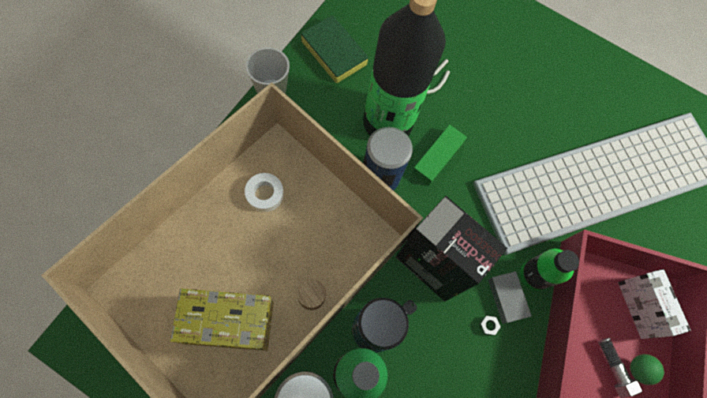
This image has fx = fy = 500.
> From where this photo was taken, how far away is pixel (187, 42)?
73.5 inches
> From where this photo was taken, how far away is the ball @ (646, 369)?
28.4 inches
> From where this photo was taken, how far away is pixel (236, 309)?
26.8 inches
> From where this photo was taken, how far away is the box @ (222, 320)?
26.6 inches
